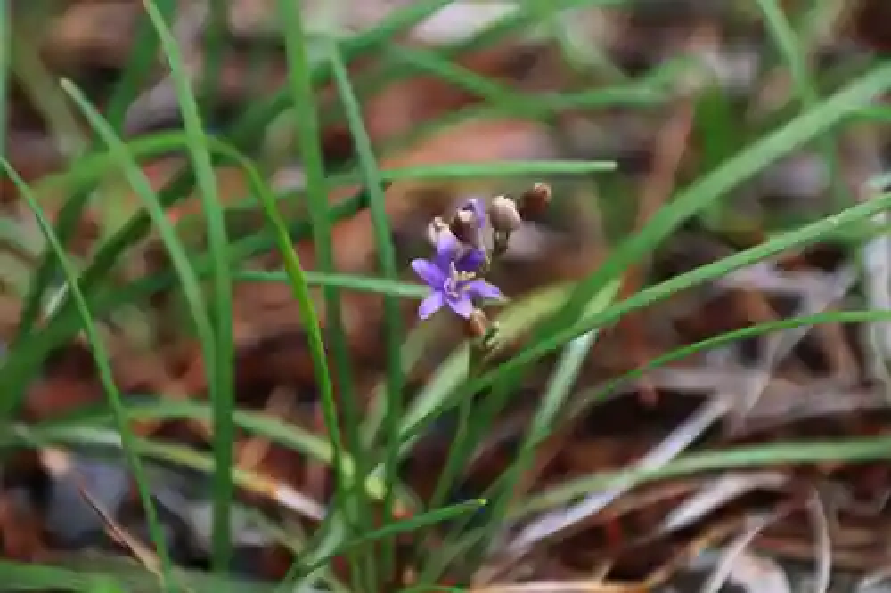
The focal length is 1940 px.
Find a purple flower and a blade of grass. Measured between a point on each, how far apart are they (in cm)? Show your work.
Purple flower: at (451, 287), depth ≈ 28.9 cm
Blade of grass: at (389, 303), depth ≈ 32.0 cm
Gap across the image ≈ 1.0 cm
Depth gap = 32.0 - 28.9 = 3.1 cm
Straight-line distance = sqrt(gap across the image^2 + depth gap^2) = sqrt(1.0^2 + 3.1^2) = 3.3 cm
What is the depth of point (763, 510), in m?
0.352
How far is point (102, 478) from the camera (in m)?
0.359
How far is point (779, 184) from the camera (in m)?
0.441
